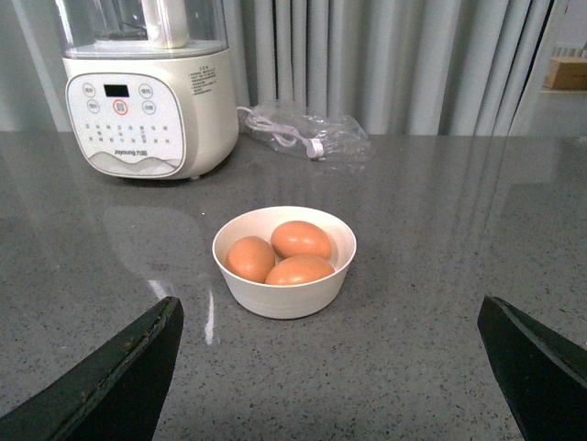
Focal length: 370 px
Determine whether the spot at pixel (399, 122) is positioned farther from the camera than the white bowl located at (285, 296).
Yes
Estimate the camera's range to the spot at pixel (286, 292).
0.262 meters
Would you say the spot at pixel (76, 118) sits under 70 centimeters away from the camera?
Yes
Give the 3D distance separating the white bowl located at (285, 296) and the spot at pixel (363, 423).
0.095 meters
